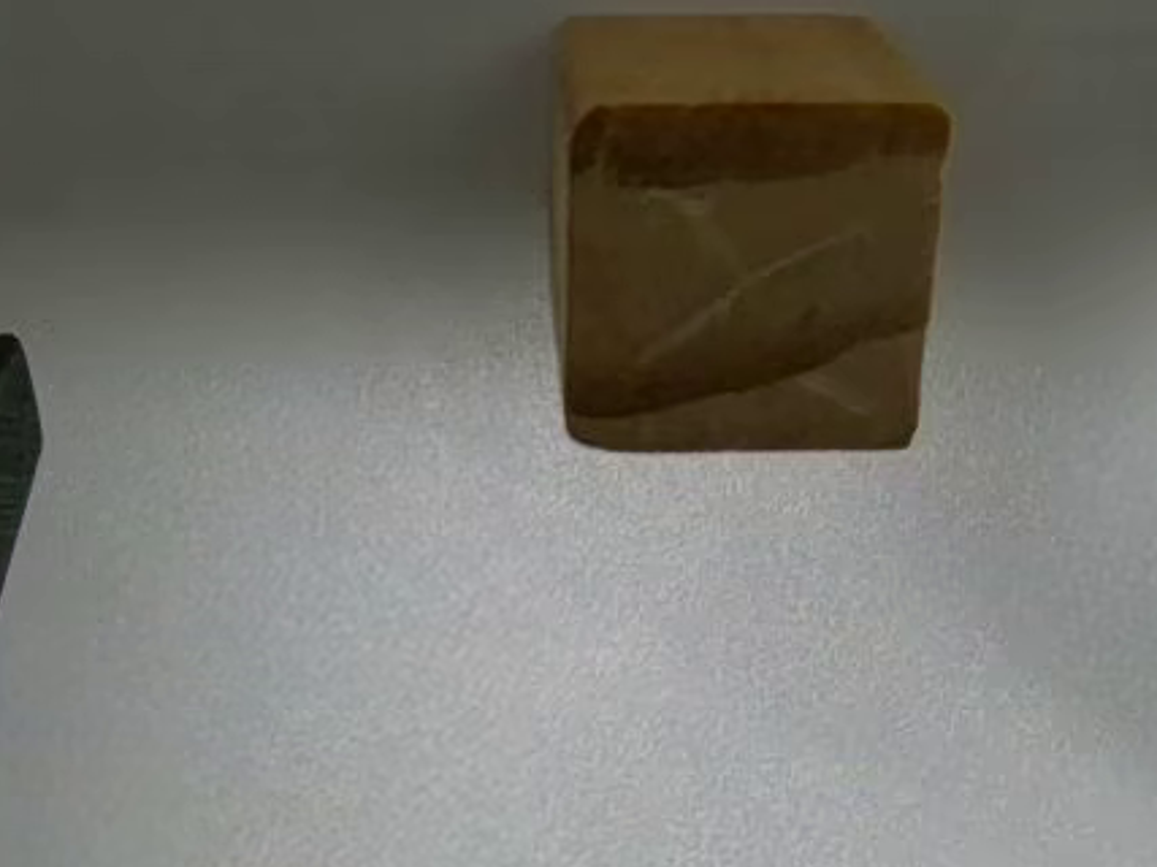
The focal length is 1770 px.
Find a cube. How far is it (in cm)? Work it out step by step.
Pixel: (746, 228)
Edge pixels: (551, 233), (941, 233)
Size in pixels = 941 − 551 = 390 px
Actual size ≈ 2.7 cm
Distance from the camera = focal length × actual size / size in pixels = 1770 × 2.7 / 390 = 12.3 cm
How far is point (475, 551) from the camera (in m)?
0.16
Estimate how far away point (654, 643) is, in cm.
16.6
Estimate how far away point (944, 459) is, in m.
0.16
